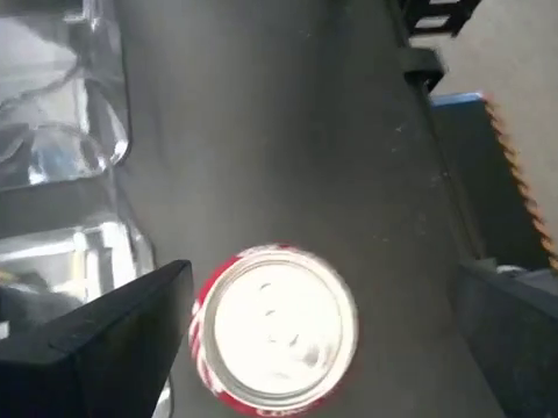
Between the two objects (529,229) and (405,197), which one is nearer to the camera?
(405,197)

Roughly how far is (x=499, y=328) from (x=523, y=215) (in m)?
1.31

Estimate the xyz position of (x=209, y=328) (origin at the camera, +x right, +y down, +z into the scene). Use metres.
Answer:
(-0.024, 0.042, 0.133)

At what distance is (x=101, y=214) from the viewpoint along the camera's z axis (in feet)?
0.86

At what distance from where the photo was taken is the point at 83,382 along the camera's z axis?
0.199ft

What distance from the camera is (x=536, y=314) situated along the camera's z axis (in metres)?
0.07

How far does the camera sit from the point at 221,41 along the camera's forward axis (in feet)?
1.03

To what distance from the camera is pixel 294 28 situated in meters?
0.33

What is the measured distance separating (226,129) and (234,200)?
58 mm

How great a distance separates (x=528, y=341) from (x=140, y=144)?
268mm

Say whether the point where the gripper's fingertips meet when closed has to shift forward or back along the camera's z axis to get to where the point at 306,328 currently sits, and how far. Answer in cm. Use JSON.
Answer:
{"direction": "forward", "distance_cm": 2.2}

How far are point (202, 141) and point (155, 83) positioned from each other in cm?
6.4

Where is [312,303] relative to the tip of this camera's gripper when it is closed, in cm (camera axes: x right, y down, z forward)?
(-0.2, 1.4, 2.5)

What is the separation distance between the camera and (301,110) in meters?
0.30

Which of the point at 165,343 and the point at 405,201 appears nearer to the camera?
the point at 165,343

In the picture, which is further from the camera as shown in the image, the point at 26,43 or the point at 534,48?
the point at 534,48

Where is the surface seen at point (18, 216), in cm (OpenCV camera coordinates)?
(-17.6, 0.5, 25.9)

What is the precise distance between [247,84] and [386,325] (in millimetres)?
211

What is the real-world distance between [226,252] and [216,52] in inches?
6.59

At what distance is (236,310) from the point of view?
5.26 inches

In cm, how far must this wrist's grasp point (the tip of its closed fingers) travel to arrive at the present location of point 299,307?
2.9

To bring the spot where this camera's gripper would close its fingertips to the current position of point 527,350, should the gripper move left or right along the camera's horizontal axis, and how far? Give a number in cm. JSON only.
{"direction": "right", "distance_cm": 3.7}

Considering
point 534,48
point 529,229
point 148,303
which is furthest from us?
point 534,48

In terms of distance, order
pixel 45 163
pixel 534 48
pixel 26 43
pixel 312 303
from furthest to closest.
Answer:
pixel 534 48
pixel 26 43
pixel 45 163
pixel 312 303

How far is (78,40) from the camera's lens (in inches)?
12.12

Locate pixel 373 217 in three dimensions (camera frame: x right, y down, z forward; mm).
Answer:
(69, 6, 273)

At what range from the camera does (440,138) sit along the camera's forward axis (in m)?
0.30
